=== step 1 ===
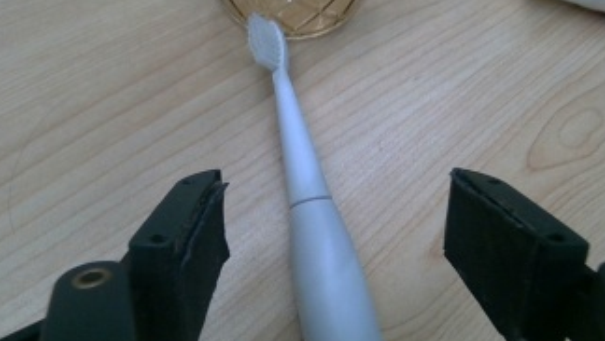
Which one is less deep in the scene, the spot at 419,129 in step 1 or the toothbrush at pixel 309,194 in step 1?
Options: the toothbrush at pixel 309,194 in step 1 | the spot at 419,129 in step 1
the toothbrush at pixel 309,194 in step 1
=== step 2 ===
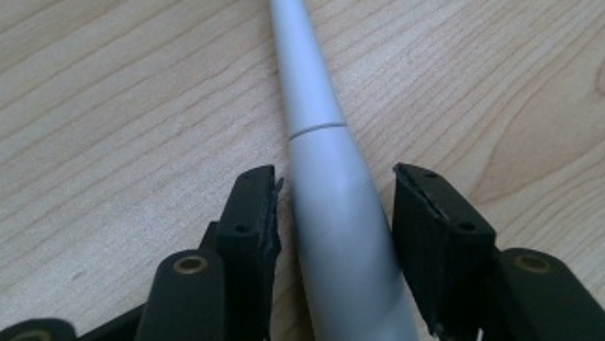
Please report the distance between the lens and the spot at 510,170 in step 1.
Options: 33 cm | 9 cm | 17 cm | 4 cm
17 cm
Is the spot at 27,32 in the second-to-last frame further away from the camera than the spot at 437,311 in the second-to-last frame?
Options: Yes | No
Yes
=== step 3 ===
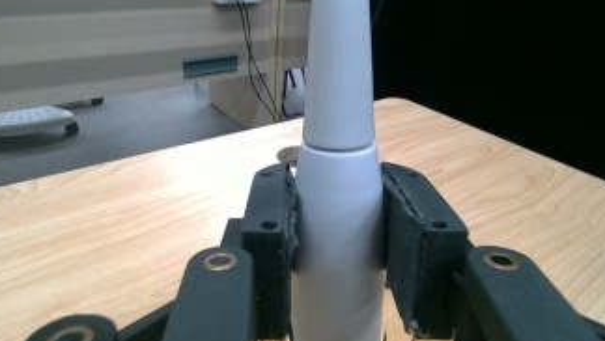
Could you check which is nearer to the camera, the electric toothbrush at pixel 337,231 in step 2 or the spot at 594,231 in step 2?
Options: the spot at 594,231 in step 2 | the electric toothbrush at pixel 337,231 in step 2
the electric toothbrush at pixel 337,231 in step 2
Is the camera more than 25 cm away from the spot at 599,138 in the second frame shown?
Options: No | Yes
No
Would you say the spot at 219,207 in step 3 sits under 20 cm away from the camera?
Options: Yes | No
No
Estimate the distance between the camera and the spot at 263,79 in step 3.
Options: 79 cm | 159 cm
159 cm
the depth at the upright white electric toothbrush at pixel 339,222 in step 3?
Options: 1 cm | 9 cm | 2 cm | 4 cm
9 cm
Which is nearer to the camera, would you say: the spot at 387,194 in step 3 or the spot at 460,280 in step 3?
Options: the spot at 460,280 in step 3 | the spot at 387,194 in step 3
the spot at 460,280 in step 3
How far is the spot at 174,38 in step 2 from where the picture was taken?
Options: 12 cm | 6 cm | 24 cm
12 cm
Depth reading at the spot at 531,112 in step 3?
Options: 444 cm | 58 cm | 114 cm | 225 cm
114 cm
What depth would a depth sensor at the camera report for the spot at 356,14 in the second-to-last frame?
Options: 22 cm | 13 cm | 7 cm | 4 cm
13 cm
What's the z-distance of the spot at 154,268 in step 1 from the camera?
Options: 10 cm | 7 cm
7 cm
